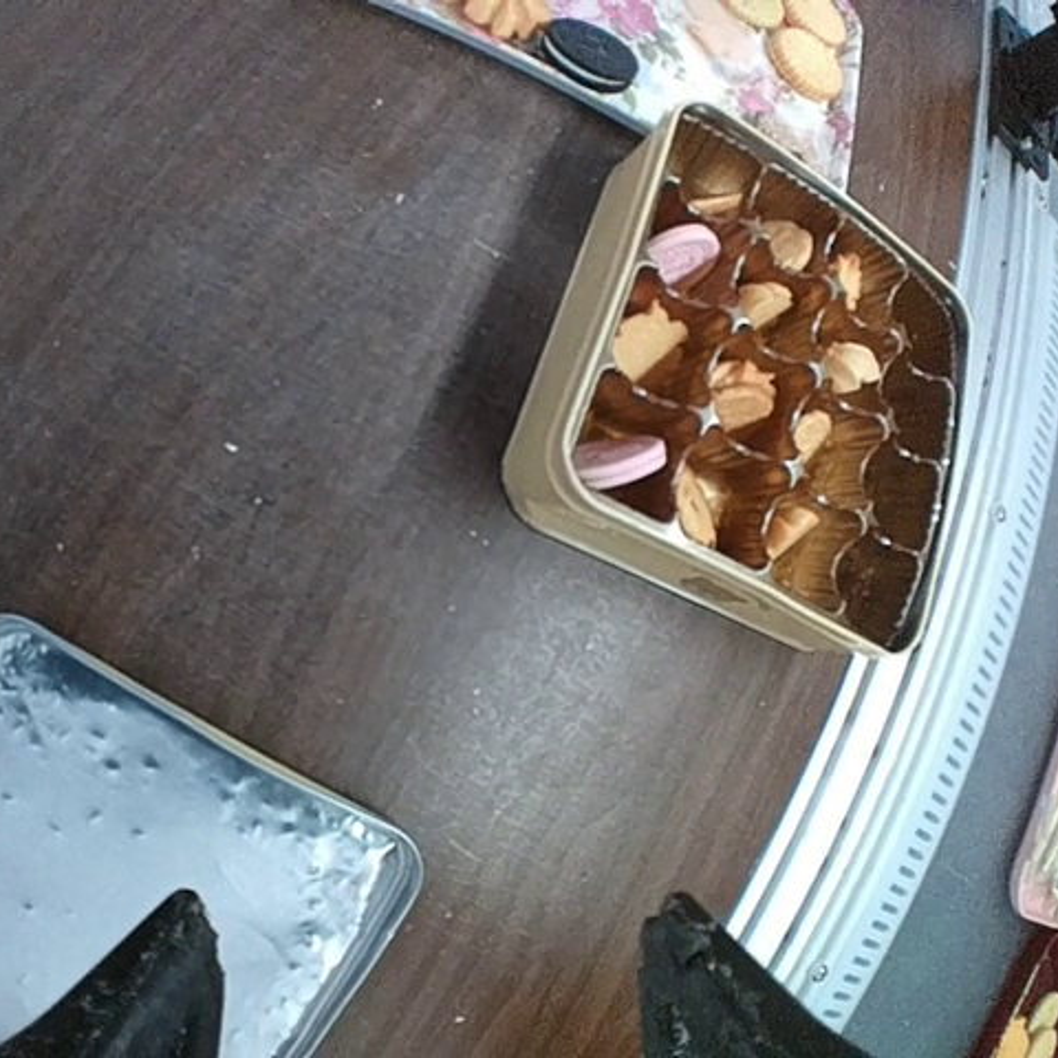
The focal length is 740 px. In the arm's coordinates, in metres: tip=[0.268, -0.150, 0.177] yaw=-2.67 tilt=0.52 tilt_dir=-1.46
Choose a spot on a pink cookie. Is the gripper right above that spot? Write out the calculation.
Pink cookie: at (684, 247)
Going straight down, the gripper lands at: (334, 727)
Offset right in the picture ≈ 0.124 m
Offset up in the picture ≈ 0.177 m
Picture right, in the arm's axes = (cos(yaw), sin(yaw)) = (cos(-2.67), sin(-2.67)) = (-0.891, -0.454)
Picture up, in the arm's axes = (-sin(yaw), cos(yaw)) = (0.454, -0.891)
Move = offset right × picture right + offset up × picture up = 0.124 × (-0.891, -0.454) + 0.177 × (0.454, -0.891) = (-0.030, -0.214) m
Goal = tip + move = (0.268, -0.150) + (-0.030, -0.214) = (0.238, -0.364) m
Length of the move = √((-0.030)² + (-0.214)²) = 0.216 m
Lined up (within 0.02 m)? 0.216 ≥ 0.02, so no
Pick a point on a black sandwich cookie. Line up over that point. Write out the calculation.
Black sandwich cookie: at (587, 54)
Going straight down, the gripper lands at: (334, 727)
Offset right in the picture ≈ 0.098 m
Offset up in the picture ≈ 0.280 m
Picture right, in the arm's axes = (cos(yaw), sin(yaw)) = (cos(-2.67), sin(-2.67)) = (-0.891, -0.454)
Picture up, in the arm's axes = (-sin(yaw), cos(yaw)) = (0.454, -0.891)
Move = offset right × picture right + offset up × picture up = 0.098 × (-0.891, -0.454) + 0.280 × (0.454, -0.891) = (0.040, -0.294) m
Goal = tip + move = (0.268, -0.150) + (0.040, -0.294) = (0.308, -0.444) m
Length of the move = √(0.040² + (-0.294)²) = 0.297 m
Lined up before the move (within 0.02 m)? 0.297 ≥ 0.02, so no
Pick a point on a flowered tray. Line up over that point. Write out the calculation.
Flowered tray: at (695, 49)
Going straight down, the gripper lands at: (334, 727)
Offset right in the picture ≈ 0.174 m
Offset up in the picture ≈ 0.328 m
Picture right, in the arm's axes = (cos(yaw), sin(yaw)) = (cos(-2.67), sin(-2.67)) = (-0.891, -0.454)
Picture up, in the arm's axes = (-sin(yaw), cos(yaw)) = (0.454, -0.891)
Move = offset right × picture right + offset up × picture up = 0.174 × (-0.891, -0.454) + 0.328 × (0.454, -0.891) = (-0.006, -0.371) m
Goal = tip + move = (0.268, -0.150) + (-0.006, -0.371) = (0.262, -0.521) m
Length of the move = √((-0.006)² + (-0.371)²) = 0.371 m
Lined up before the move (within 0.02 m)? 0.371 ≥ 0.02, so no
